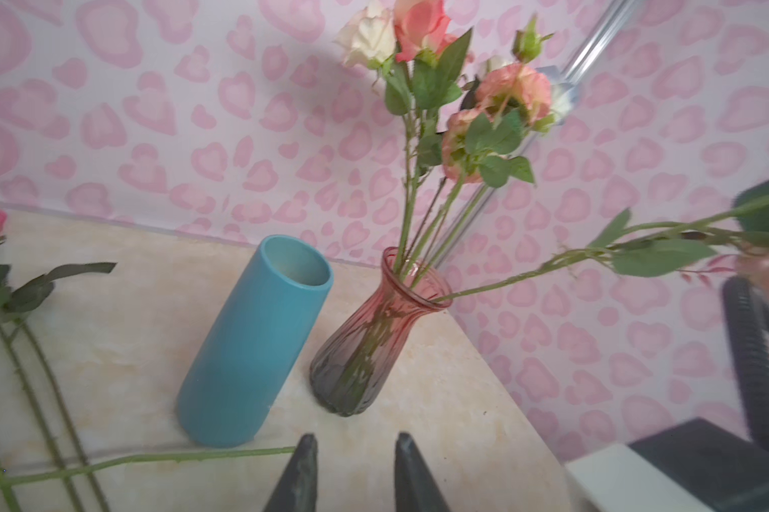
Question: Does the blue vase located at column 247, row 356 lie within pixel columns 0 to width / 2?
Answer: Yes.

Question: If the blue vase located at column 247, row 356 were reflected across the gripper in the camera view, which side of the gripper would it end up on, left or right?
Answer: Right.

